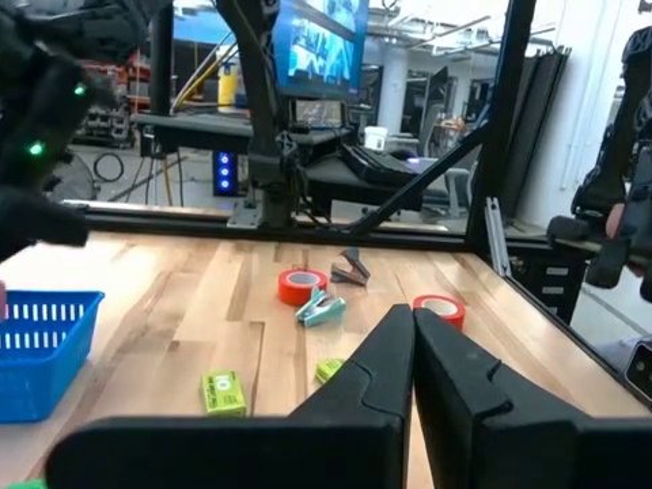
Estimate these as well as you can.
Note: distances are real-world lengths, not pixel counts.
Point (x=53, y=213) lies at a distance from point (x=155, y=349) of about sixteen centimetres.
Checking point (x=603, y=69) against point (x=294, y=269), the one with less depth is point (x=294, y=269).
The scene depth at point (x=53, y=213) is thirty-five centimetres.
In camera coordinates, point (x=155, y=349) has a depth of forty-four centimetres.
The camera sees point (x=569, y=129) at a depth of three hundred twelve centimetres.
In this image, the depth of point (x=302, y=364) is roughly forty-three centimetres.
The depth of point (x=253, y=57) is sixty-two centimetres.
